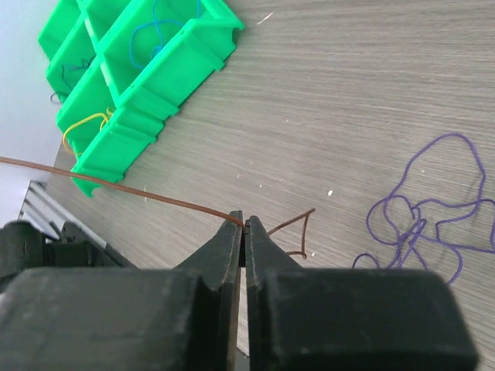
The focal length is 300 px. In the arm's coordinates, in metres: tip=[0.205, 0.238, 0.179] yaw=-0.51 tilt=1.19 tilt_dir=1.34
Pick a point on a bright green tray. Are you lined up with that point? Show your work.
Bright green tray: at (199, 46)
Spot straight below the gripper: (345, 239)
Gap right in the image: about -0.138 m
Gap up in the image: about 0.225 m
Image right, in the arm's axes = (cos(yaw), sin(yaw)) = (cos(-0.51), sin(-0.51)) = (0.873, -0.488)
Image up, in the arm's axes = (-sin(yaw), cos(yaw)) = (0.488, 0.873)
Move = gap right * image right + gap up * image up = -0.138 * (0.873, -0.488) + 0.225 * (0.488, 0.873) = (-0.011, 0.264) m
Goal = tip + move = (0.205, 0.238) + (-0.011, 0.264) = (0.194, 0.502) m
Length of the move = sqrt((-0.011)^2 + 0.264^2) = 0.264 m
Lined up (within 0.02 m)? 0.264 >= 0.02, so no
